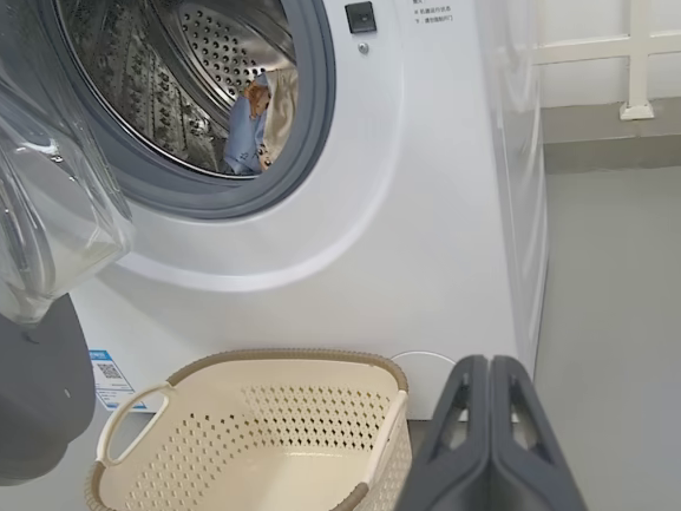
What's the camera's distance to the spot at pixel (662, 37)? Tell me briefly. Around 1059 mm.
What's the z-distance of the spot at pixel (198, 123) from the camera? Tell me briefly. Around 748 mm.
Distance from the spot at pixel (662, 37) to the spot at pixel (590, 197)? Tell me briefly. Looks like 349 mm.
So how far away from us is the spot at pixel (367, 261) in this picture? Tell me briefly. Around 558 mm.
